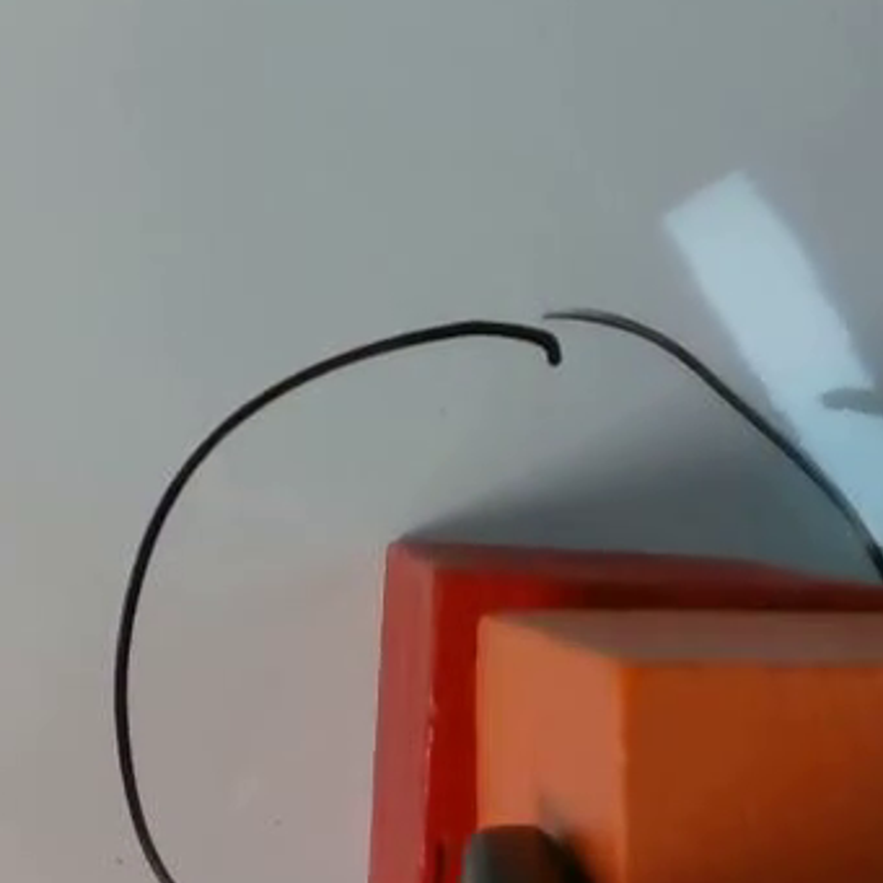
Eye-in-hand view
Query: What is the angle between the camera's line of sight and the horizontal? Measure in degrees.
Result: 83
